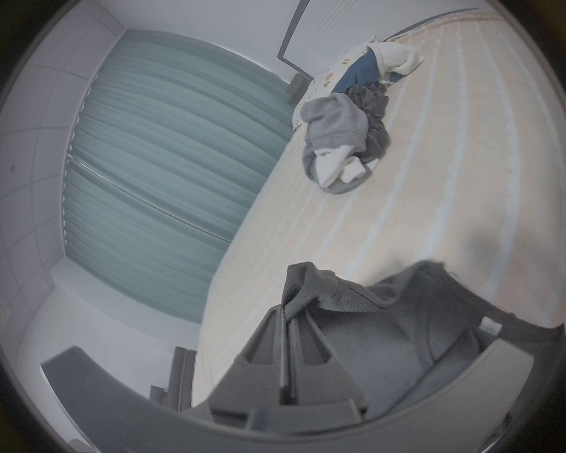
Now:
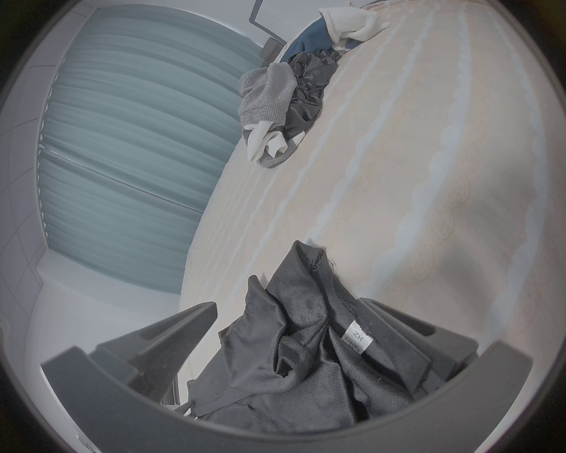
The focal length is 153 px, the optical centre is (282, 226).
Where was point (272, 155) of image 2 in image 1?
[346, 180]
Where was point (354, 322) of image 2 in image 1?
[484, 316]
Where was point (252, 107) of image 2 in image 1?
[334, 131]
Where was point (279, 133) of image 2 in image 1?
[357, 158]
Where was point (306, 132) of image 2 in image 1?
[380, 159]
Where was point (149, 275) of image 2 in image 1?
[167, 300]
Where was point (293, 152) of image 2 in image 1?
[367, 178]
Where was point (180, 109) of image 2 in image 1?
[213, 140]
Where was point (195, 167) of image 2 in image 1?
[225, 197]
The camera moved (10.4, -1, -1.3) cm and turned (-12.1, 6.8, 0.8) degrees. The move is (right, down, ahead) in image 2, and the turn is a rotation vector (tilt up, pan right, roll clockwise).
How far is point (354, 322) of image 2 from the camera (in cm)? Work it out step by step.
In image 1: (484, 316)
Lens distortion: too large to triangulate
Estimated depth ≈ 9.2 cm
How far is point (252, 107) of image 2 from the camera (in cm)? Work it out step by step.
In image 1: (334, 131)
Lens distortion: too large to triangulate
Estimated depth ≈ 20.4 cm
